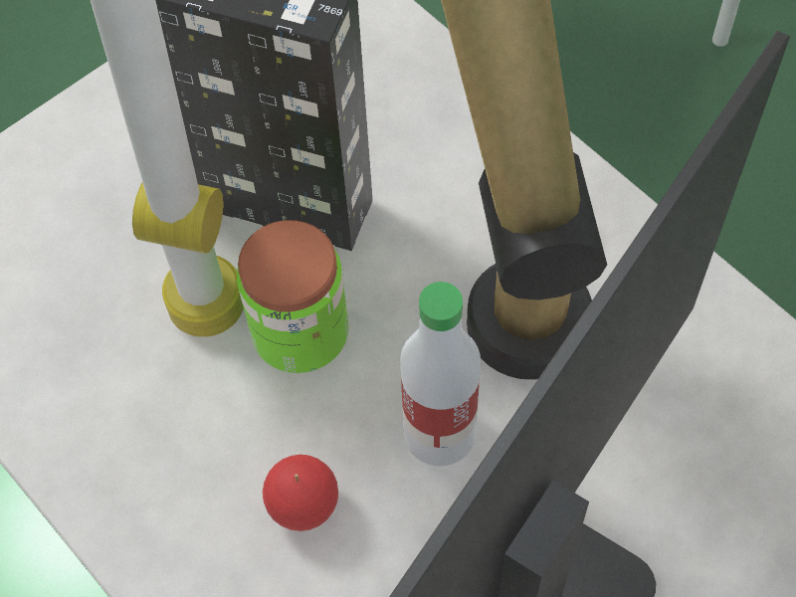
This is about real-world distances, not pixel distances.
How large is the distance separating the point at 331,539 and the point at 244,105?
35.4 cm

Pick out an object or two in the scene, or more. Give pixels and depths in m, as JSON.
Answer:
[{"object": "bottle", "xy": [440, 380], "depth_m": 0.981}]

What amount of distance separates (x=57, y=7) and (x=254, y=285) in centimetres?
158.5

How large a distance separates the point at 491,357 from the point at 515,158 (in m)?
0.28

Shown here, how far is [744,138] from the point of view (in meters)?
0.80

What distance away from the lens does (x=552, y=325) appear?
3.663 feet

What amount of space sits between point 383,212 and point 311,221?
7.7 cm

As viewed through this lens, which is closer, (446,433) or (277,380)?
(446,433)

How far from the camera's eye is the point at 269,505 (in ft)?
3.47

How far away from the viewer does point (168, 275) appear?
3.830 ft

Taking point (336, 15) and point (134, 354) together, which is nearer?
point (336, 15)

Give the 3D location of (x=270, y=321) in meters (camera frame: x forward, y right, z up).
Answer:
(1.073, -0.102, -0.019)

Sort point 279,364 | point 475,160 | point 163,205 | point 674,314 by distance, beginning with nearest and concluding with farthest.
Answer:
point 674,314 < point 163,205 < point 279,364 < point 475,160

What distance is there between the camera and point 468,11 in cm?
75.9

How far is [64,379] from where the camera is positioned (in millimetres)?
1160

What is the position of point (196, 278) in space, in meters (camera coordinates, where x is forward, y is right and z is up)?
(1.110, -0.166, 0.017)

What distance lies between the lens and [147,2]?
0.85 meters

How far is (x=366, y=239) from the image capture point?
1.22 meters
